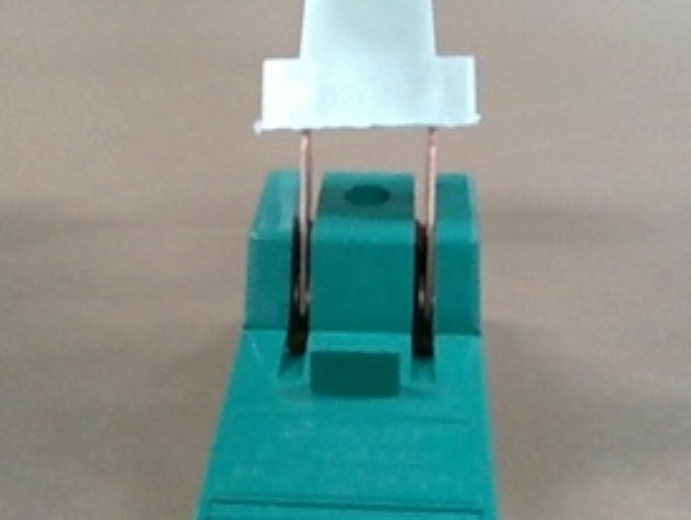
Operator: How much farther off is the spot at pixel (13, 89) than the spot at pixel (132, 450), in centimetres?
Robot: Around 17.3 centimeters.
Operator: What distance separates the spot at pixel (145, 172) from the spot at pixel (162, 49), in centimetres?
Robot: Around 12.1 centimeters.
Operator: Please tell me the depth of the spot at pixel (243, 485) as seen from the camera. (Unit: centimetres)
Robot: Around 14.2 centimeters.
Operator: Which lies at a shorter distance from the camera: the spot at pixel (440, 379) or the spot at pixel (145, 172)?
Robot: The spot at pixel (440, 379).
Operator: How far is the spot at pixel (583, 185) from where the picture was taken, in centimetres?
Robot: Around 29.5 centimeters.
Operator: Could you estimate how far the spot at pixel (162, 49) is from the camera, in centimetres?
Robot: Around 40.8 centimeters.
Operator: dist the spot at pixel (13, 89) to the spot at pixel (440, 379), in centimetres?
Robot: Around 26.4 centimeters.
